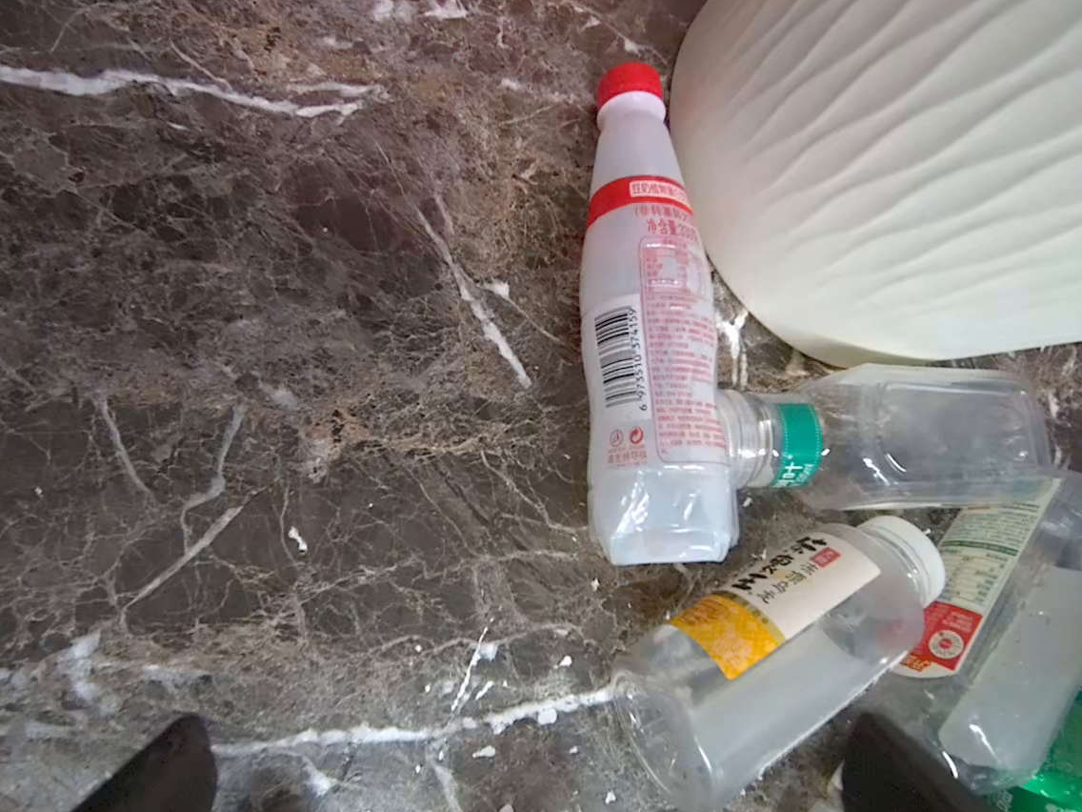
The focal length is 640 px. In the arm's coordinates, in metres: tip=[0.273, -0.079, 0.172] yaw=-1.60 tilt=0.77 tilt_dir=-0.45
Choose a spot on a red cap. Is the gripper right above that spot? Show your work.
Red cap: pixel (630, 83)
Where the gripper would land: (370, 621)
Error right in the picture ≈ 0.099 m
Error up in the picture ≈ 0.214 m
Picture right, in the arm's axes = (cos(yaw), sin(yaw)) = (cos(-1.60), sin(-1.60)) = (-0.029, -1.000)
Picture up, in the arm's axes = (-sin(yaw), cos(yaw)) = (1.000, -0.029)
Move = error right × picture right + error up × picture up = 0.099 × (-0.029, -1.000) + 0.214 × (1.000, -0.029) = (0.211, -0.105) m
Goal = tip + move = (0.273, -0.079) + (0.211, -0.105) = (0.484, -0.184) m
Length of the move = √(0.211² + (-0.105)²) = 0.236 m
Lined up (within 0.02 m)? 0.236 ≥ 0.02, so no
